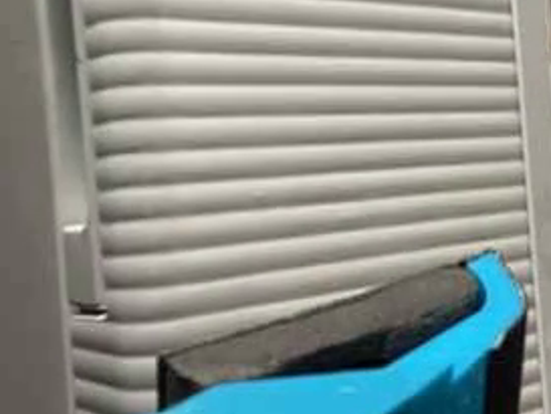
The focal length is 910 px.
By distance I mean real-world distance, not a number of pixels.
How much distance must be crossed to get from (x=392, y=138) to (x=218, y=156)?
0.05 meters

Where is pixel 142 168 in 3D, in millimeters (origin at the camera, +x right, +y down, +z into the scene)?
(-29, -9, 204)

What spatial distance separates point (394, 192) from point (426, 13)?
50 millimetres

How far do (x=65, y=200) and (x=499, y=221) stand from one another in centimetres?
11.7

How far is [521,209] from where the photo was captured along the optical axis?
0.26 meters

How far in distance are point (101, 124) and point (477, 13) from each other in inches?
4.36

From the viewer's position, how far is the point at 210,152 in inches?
8.28

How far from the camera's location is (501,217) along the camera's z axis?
0.25 meters

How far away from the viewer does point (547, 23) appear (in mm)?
267

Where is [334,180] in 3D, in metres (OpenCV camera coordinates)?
(0.015, -0.007, 0.226)

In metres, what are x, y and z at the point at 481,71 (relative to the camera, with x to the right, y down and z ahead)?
(0.058, -0.038, 0.252)

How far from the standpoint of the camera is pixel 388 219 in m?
0.23

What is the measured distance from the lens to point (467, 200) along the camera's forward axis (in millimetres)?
247

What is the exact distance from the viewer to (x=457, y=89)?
9.71 inches

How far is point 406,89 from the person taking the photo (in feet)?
0.78

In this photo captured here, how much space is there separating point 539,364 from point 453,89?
0.278 feet

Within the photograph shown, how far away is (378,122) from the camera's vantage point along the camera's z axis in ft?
0.76
